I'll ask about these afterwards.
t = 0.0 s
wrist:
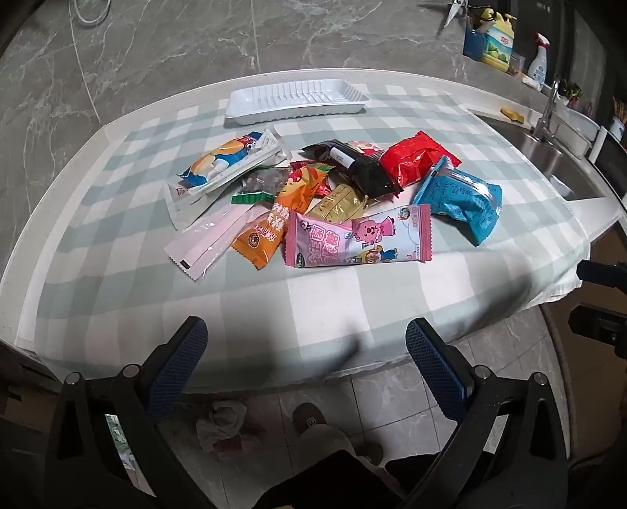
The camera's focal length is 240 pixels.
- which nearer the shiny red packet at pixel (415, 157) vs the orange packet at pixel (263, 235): the orange packet
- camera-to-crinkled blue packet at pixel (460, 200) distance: 0.234 m
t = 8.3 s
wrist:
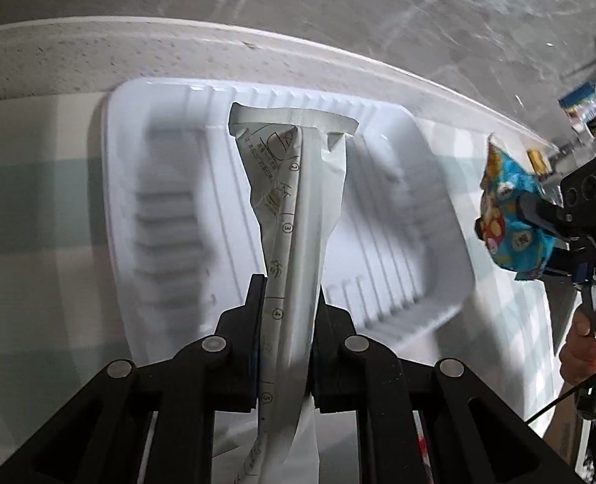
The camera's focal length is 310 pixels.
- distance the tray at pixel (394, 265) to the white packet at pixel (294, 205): 0.213 m
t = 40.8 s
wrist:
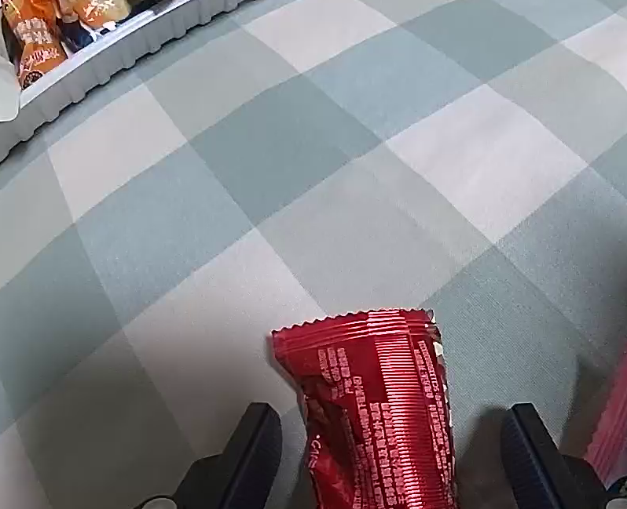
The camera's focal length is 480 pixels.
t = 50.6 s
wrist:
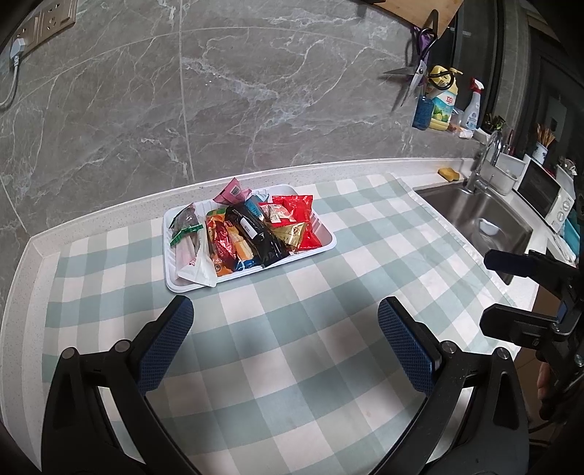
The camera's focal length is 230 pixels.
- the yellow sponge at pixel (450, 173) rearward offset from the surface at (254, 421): 0.660 m
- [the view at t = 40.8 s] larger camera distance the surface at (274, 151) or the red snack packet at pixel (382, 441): the surface at (274, 151)
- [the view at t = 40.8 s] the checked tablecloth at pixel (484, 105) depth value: 0.181 m
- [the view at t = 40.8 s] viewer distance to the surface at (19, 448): 0.142 m
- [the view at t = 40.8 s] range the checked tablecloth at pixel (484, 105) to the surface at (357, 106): 0.052 m
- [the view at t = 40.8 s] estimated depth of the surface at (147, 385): 0.146 m
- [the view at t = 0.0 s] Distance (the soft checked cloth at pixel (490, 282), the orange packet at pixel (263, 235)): 0.245 m
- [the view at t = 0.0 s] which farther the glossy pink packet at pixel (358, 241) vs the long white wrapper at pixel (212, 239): the long white wrapper
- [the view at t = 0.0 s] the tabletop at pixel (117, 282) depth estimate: 0.219 m
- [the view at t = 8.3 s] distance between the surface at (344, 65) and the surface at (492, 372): 0.406 m
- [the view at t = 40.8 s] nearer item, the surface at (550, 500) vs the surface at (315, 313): the surface at (550, 500)
